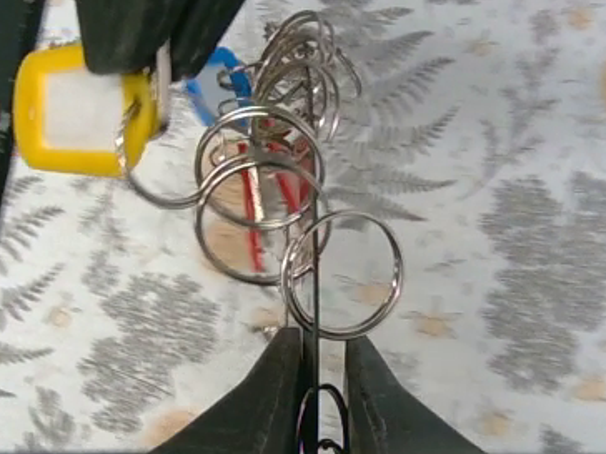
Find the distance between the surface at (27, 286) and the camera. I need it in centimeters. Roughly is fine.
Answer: 33 cm
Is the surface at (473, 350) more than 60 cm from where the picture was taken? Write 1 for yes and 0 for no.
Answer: 0
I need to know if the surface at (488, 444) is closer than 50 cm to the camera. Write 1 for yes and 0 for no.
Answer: 1
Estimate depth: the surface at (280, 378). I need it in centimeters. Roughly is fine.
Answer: 11 cm
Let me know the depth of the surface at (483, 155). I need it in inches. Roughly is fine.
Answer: 14 in
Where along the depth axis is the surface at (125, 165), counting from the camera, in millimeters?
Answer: 106 mm
